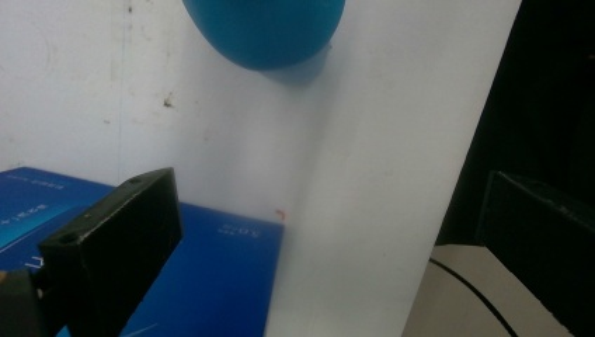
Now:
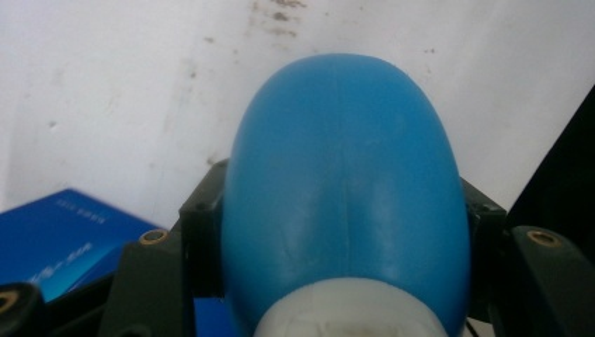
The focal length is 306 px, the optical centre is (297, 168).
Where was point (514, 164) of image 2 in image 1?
[482, 38]
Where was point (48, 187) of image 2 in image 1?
[0, 171]
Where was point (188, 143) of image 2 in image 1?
[140, 88]
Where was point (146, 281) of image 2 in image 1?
on the gripper
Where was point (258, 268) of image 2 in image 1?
moved
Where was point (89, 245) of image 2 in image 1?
[43, 205]
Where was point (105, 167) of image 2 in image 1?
[58, 135]
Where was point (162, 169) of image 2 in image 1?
[118, 123]
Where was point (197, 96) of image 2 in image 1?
[138, 32]
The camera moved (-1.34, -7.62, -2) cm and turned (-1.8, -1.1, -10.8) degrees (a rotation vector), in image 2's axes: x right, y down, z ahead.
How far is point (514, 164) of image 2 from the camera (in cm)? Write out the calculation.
Same point in image 1: (482, 38)
Lens distortion: small
With the camera's turn undone = (482, 38) rotated by (1.8, 1.1, 10.8) degrees = (515, 64)
Parallax in y = 64 - 164 = -100 px
Pixels from centre = 64 - 168 = -104 px
Depth = (focal length × move down - pixels from centre × move ahead) / parallax = (306 × (-7.62) - (-104) × (-2)) / (-100) = (-2331.72 - 208) / (-100) = -2539.72 / (-100) = 25.4 cm
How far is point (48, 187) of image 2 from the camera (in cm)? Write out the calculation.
Same point in image 1: (0, 171)
Lens distortion: small
With the camera's turn undone = (0, 171) rotated by (1.8, 1.1, 10.8) degrees = (16, 107)
Parallax in y = 107 - 187 = -80 px
Pixels from centre = 107 - 168 = -61 px
Depth = (focal length × move down - pixels from centre × move ahead) / parallax = (306 × (-7.62) - (-61) × (-2)) / (-80) = (-2331.72 - 122) / (-80) = -2453.72 / (-80) = 30.7 cm
